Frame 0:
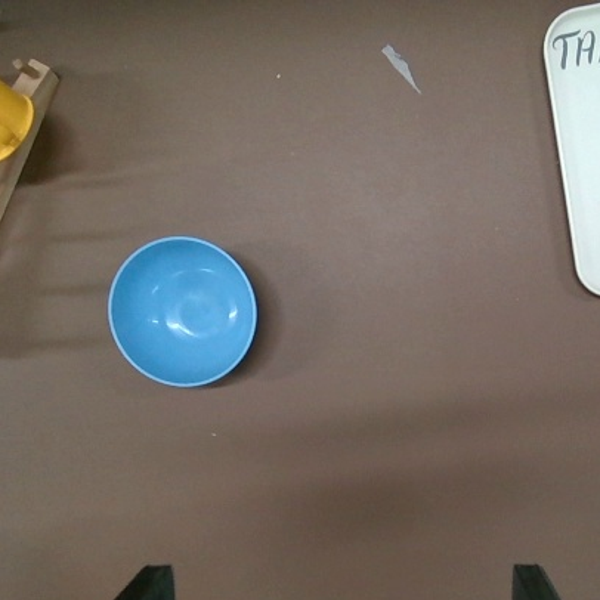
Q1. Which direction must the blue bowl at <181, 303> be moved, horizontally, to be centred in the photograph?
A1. right

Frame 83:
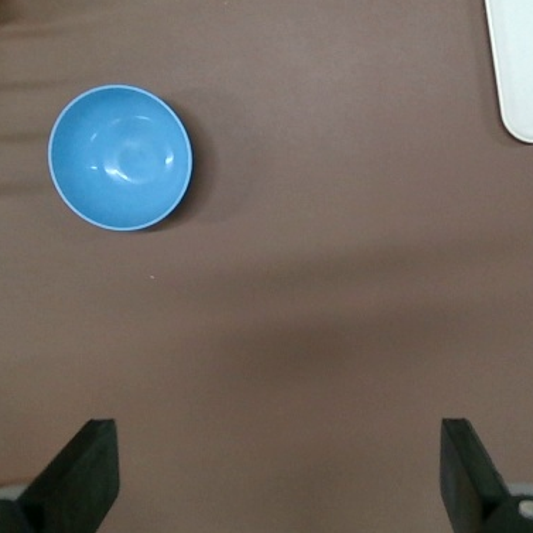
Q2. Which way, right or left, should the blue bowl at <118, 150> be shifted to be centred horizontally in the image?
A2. right

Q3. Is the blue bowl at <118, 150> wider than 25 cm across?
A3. no

